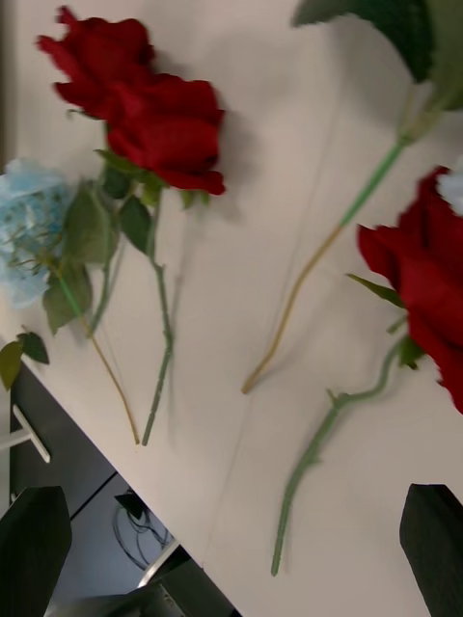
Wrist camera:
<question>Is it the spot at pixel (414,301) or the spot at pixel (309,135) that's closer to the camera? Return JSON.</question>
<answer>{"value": "spot at pixel (414,301)"}</answer>
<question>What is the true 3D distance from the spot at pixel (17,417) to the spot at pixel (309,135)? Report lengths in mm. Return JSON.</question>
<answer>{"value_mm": 3242}</answer>
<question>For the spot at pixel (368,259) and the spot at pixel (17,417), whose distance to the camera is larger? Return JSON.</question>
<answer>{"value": "spot at pixel (17,417)"}</answer>
